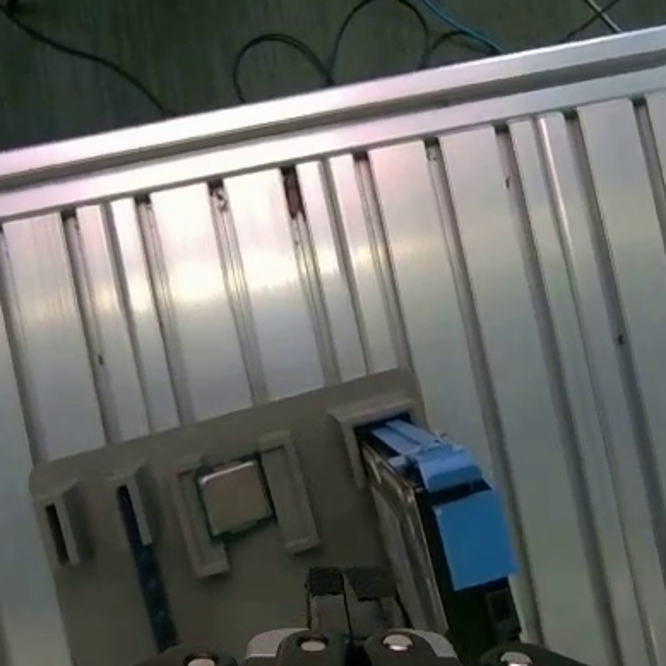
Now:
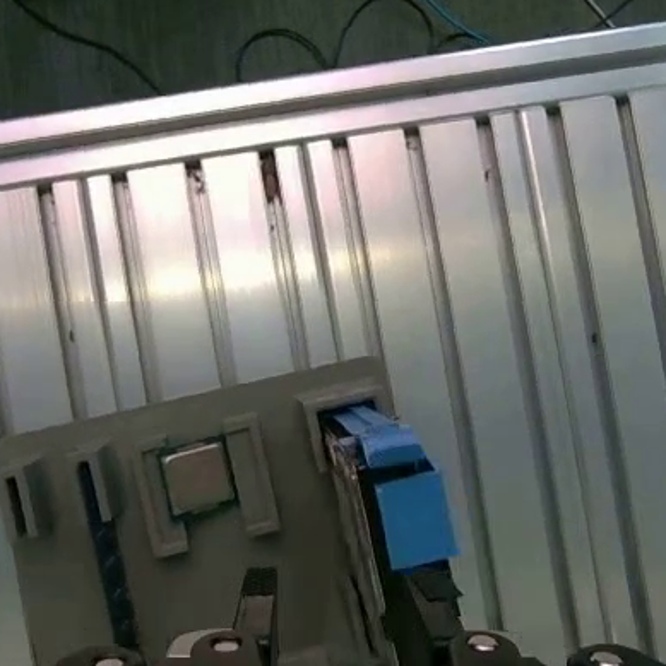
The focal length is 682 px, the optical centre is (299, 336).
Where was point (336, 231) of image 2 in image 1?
[360, 245]
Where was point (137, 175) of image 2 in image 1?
[161, 196]
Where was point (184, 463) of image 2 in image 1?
[221, 482]
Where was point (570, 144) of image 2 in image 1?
[589, 148]
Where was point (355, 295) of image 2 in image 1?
[381, 306]
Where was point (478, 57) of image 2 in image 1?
[494, 65]
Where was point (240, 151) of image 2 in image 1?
[262, 168]
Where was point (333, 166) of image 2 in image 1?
[355, 180]
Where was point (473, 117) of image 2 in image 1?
[492, 125]
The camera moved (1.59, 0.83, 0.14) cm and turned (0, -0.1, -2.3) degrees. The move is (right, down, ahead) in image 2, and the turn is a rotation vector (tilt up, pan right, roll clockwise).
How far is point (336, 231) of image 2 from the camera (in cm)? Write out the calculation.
Match in image 1: (360, 245)
Lens distortion: small
Corrected for the turn = (360, 245) rotated by (0, 0.1, 2.3) degrees = (365, 248)
Parallax in x = 365 − 336 = 29 px
Pixels from centre = 365 − 299 = 66 px
Depth = (focal length × move right − pixels from centre × move ahead) / parallax = (682 × 1.59 − 66 × 0.14) / 29 = (1084.38 − 9.24) / 29 = 1075.14 / 29 = 37.1 cm
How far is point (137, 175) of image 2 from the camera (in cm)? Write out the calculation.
Match in image 1: (161, 196)
Lens distortion: small
Corrected for the turn = (161, 196) rotated by (0, 0.1, 2.3) degrees = (168, 191)
Parallax in x = 168 − 137 = 31 px
Pixels from centre = 168 − 299 = -131 px
Depth = (focal length × move right − pixels from centre × move ahead) / parallax = (682 × 1.59 − (-131) × 0.14) / 31 = (1084.38 − (-18.34)) / 31 = 1102.72 / 31 = 35.6 cm
